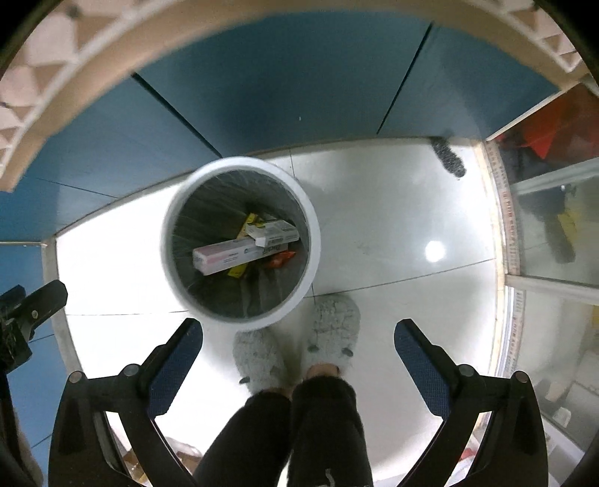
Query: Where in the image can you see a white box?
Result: 275,232
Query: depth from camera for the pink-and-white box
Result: 38.0cm.
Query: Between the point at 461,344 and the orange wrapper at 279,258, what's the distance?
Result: 58.5cm.
